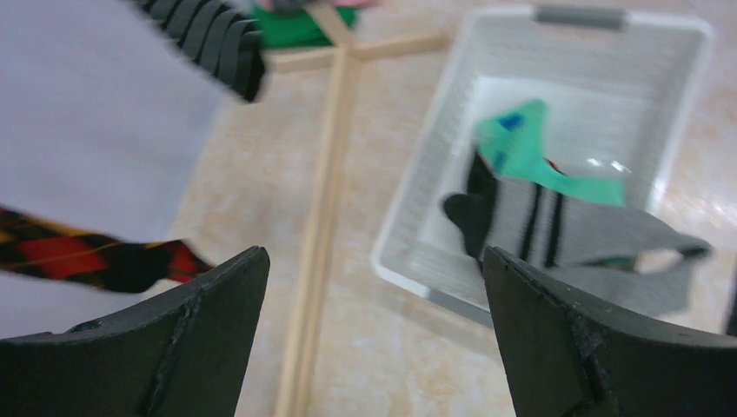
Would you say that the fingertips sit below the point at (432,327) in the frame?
no

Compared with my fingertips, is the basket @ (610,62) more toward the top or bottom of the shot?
top

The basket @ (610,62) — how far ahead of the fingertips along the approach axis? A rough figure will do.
around 11 inches

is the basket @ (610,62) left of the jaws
no

